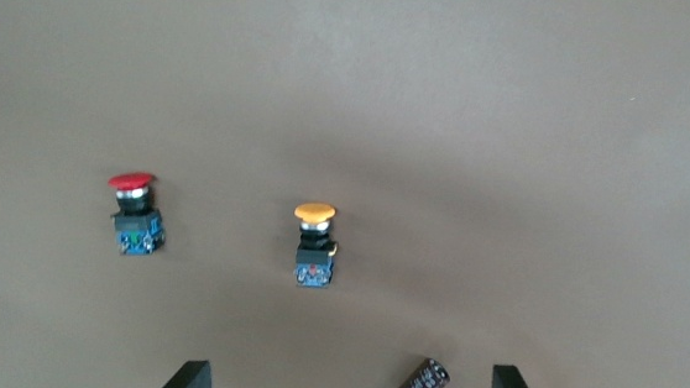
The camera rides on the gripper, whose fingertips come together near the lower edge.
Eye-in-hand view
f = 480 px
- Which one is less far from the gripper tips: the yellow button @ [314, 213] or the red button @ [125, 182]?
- Closest is the yellow button.
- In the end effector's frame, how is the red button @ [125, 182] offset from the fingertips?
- Move the gripper 238 mm to the left, 44 mm up and 303 mm forward.
